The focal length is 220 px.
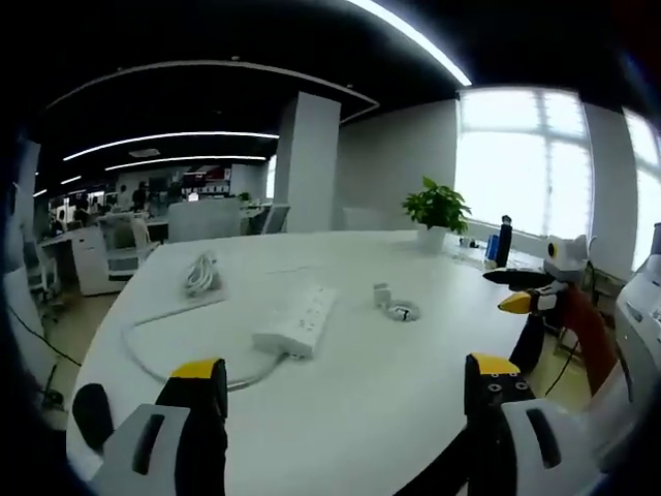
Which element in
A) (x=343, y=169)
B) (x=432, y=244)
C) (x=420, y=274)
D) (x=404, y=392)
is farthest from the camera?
(x=343, y=169)

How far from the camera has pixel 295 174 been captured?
9.317ft

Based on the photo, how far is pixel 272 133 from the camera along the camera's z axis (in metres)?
4.072

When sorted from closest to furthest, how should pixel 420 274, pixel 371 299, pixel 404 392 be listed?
pixel 404 392, pixel 371 299, pixel 420 274

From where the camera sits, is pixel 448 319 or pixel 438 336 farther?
pixel 448 319

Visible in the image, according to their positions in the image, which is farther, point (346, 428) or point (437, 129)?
point (437, 129)

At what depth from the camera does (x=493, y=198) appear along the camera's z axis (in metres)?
1.891

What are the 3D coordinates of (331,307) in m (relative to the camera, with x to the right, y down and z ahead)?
(-0.017, 0.094, 0.406)

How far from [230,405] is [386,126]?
3.676 metres

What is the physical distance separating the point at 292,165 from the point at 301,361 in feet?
9.647

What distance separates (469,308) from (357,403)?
37.7cm

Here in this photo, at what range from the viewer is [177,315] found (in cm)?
32.7

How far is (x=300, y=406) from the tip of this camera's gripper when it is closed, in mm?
143

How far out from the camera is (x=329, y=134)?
287.5 centimetres

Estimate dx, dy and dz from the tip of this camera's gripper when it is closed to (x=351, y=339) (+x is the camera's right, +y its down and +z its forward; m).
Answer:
(0.021, 0.081, 0.210)

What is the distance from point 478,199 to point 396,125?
1716mm

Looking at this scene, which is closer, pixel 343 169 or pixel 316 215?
pixel 316 215

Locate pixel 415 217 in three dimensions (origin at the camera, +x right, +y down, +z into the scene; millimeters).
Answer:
(405, -216, 1109)

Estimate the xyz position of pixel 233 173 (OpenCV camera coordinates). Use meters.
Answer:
(-2.684, -2.141, 4.750)

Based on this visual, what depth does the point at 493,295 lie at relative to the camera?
1.715 feet

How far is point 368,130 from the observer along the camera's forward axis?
3.292 meters

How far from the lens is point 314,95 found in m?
2.589

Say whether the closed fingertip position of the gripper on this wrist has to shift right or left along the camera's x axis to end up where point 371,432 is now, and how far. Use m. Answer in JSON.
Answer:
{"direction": "right", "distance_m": 0.034}

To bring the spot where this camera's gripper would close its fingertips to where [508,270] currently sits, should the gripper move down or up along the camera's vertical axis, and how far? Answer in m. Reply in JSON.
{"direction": "up", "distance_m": 0.027}

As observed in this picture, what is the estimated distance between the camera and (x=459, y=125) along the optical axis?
2029mm

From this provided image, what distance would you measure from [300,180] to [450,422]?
10.104 feet

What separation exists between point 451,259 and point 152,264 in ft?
4.038
